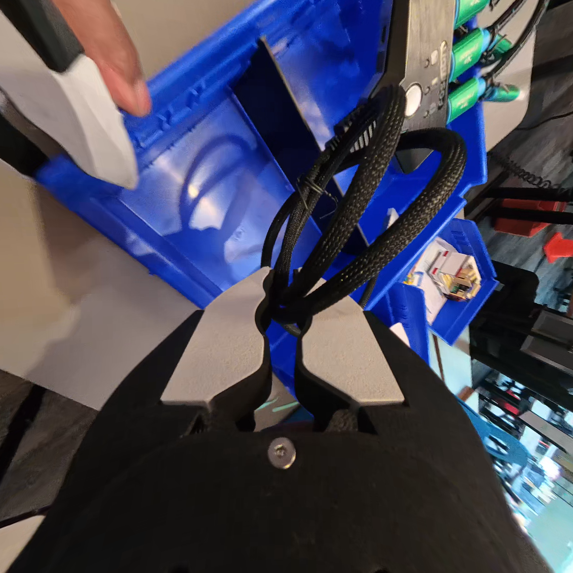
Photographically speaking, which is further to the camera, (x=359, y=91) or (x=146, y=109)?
(x=359, y=91)

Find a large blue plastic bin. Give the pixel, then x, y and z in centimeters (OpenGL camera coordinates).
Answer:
(217, 173), at (-6.4, 10.4, -22.2)

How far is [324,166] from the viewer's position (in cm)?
14.4

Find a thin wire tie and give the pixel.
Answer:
(319,192)

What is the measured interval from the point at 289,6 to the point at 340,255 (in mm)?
206

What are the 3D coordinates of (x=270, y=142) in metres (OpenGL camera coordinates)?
(-0.015, 0.135, -0.226)

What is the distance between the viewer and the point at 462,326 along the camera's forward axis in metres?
0.65

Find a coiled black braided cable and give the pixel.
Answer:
(380,254)

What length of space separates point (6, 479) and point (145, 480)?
5.691ft

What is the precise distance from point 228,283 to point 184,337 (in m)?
0.18

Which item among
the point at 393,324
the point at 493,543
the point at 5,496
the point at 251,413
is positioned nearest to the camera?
the point at 493,543

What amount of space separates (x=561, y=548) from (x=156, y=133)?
22.731 feet

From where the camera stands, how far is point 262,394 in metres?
0.08

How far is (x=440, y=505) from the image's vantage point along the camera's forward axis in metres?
0.04

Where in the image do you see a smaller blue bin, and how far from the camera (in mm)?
(459, 279), 595 mm

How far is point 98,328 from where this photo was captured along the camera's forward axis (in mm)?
223

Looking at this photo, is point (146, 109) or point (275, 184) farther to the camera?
point (275, 184)

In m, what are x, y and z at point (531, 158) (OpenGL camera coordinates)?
(2.168, 1.136, -2.126)

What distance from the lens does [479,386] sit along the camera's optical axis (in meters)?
3.96

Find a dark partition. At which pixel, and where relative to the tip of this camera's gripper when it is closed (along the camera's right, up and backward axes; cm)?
(279, 93), offset (-0.4, 13.2, -3.0)

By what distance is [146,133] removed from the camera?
15.2 cm

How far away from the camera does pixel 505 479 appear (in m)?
4.26
